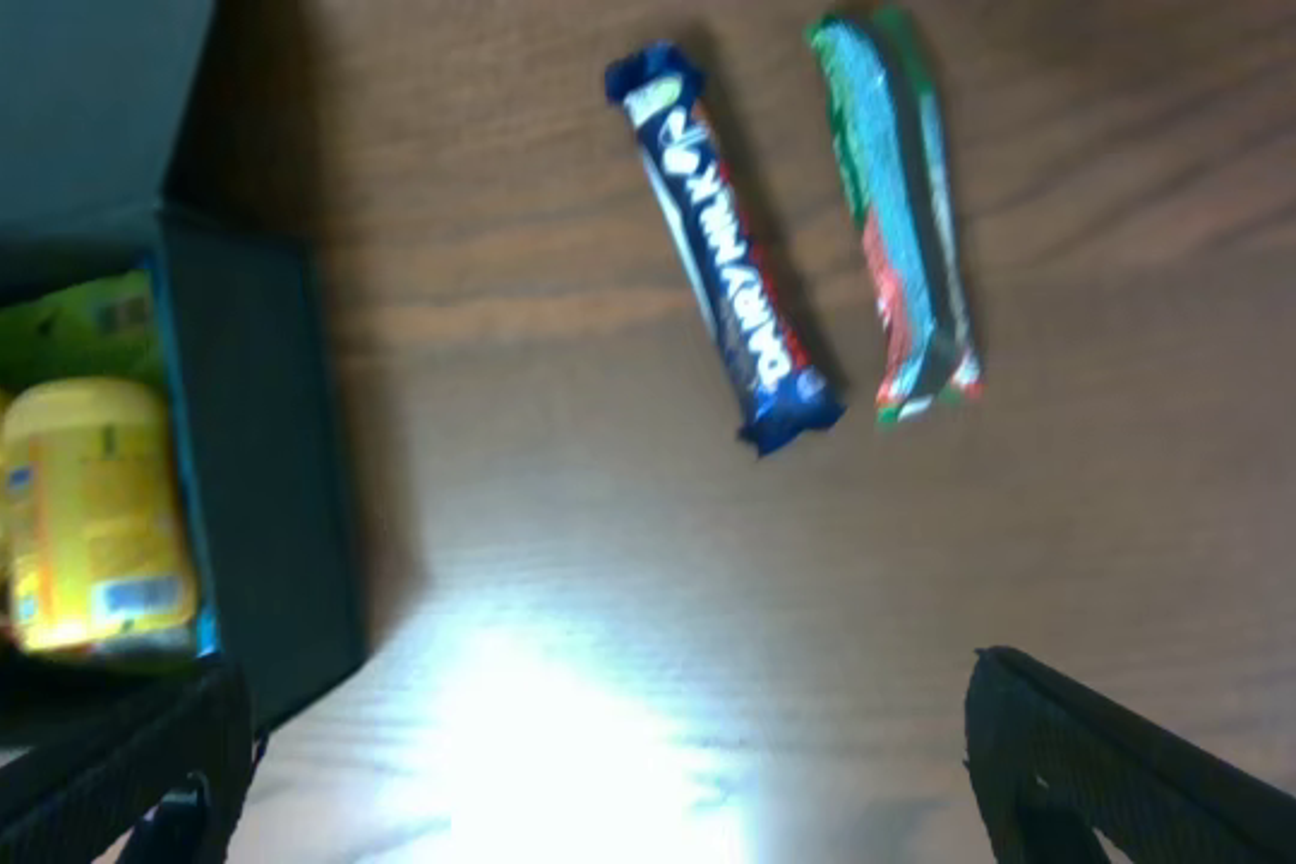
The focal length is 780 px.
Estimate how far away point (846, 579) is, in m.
0.28
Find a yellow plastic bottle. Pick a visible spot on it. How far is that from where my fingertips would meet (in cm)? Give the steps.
Where the fingertips would meet: at (596, 714), depth ≈ 9.5 cm
Yellow plastic bottle: at (106, 589), depth ≈ 26.0 cm
Ahead = object depth - fingertip depth = 26.0 - 9.5 = 16.5 cm
Right of the fingertips ≈ -16.5 cm
Down from the fingertips ≈ 1.9 cm
Total distance = √(ahead² + right² + down²) = √(16.5² + (-16.5)² + 1.9²) = 23.4 cm
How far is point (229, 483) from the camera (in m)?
0.27
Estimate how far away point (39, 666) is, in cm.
34.8
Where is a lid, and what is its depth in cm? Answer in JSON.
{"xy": [10, 97], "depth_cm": 29.0}
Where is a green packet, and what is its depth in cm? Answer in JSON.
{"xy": [884, 99], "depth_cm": 24.1}
